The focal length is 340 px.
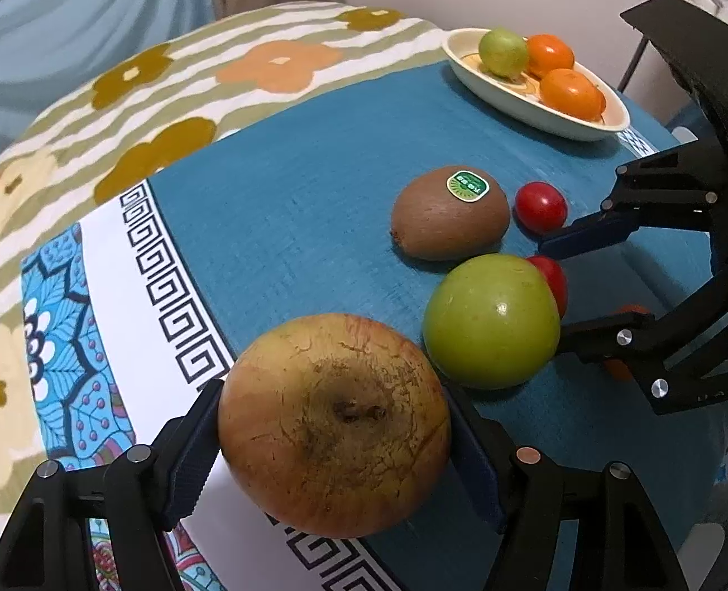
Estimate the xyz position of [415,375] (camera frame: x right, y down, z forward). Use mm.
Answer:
(14, 22, 93)

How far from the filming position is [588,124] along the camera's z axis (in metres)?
0.198

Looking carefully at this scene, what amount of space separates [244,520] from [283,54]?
859 mm

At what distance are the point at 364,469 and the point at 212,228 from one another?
160mm

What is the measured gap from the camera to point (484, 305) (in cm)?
11.3

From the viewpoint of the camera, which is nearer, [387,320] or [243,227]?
[387,320]

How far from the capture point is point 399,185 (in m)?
0.200

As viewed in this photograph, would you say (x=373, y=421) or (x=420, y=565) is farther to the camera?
(x=420, y=565)

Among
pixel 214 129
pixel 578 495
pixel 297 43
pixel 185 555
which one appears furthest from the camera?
pixel 297 43

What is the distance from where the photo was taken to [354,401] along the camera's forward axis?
3.30 inches

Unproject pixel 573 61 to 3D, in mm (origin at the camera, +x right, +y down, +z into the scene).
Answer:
(233, -249, 254)

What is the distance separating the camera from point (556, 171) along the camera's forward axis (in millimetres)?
217

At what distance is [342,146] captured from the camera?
218 mm

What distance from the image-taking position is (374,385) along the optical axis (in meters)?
0.087

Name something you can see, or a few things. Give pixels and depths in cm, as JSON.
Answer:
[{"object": "big apple", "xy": [335, 424], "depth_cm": 7.9}]

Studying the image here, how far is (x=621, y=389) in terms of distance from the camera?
0.142m

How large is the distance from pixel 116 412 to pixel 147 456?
94 millimetres

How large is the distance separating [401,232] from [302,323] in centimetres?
7.9
